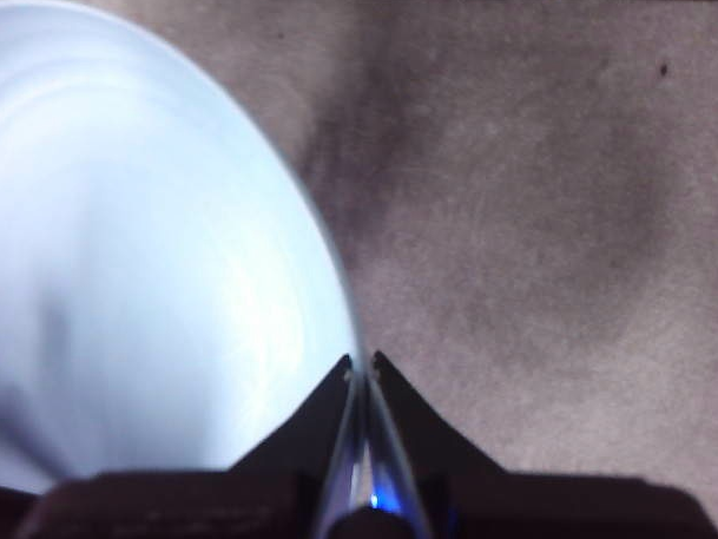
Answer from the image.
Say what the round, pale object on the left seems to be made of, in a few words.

Glossy ceramic or plastic

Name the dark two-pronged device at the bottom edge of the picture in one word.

Gripper

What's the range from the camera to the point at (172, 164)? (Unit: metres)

0.187

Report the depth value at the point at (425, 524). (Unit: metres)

0.070

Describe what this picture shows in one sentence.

A dark two-fingered gripper is at the rim of a round, shiny, pale dish resting on a brownish-grey surface.

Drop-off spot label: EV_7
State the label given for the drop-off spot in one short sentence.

The drop-off spot is labelled EV_7.

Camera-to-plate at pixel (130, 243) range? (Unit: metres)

0.200

